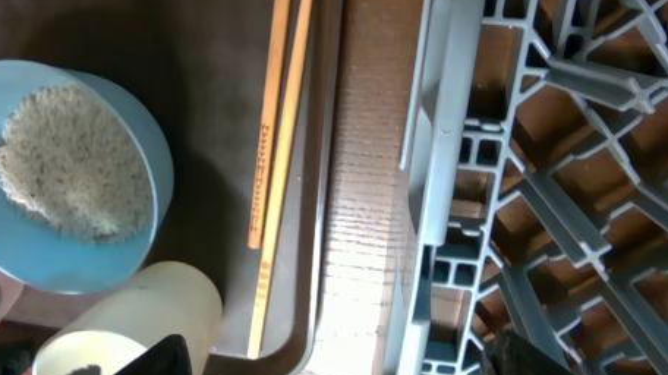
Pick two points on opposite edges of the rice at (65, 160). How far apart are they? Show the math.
Actual span: about 9.1 cm
Edges: (13, 114), (142, 229)
Span in pixels = sqrt((142 - 13)^2 + (229 - 114)^2) = 173 px
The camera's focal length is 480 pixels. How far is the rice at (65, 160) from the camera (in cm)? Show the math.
Distance from the camera = focal length * actual span / span in pixels = 480 * 9.1 / 173 = 25.2 cm
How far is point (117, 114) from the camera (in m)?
0.219
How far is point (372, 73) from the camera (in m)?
0.235
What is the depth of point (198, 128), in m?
0.257
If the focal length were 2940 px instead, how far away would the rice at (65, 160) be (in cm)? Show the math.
Distance from the camera = focal length * actual span / span in pixels = 2940 * 9.1 / 173 = 154.6 cm
